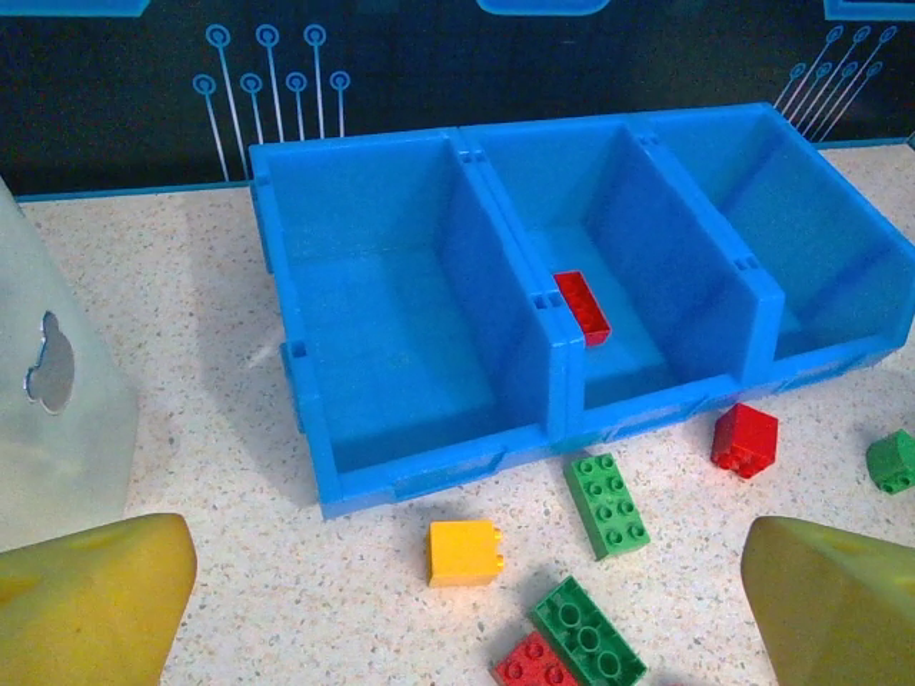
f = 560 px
> Which is closer to the gripper's fingertips, the blue tray located at [745, 275] or the yellow lego located at [465, 558]?
The yellow lego
> Which vertical direction in the frame gets the blue tray located at [745, 275] over to the green brick located at [615, 528]?
Down
> Which way — left or right — should the gripper slide to avoid the green brick located at [615, 528]?
Left
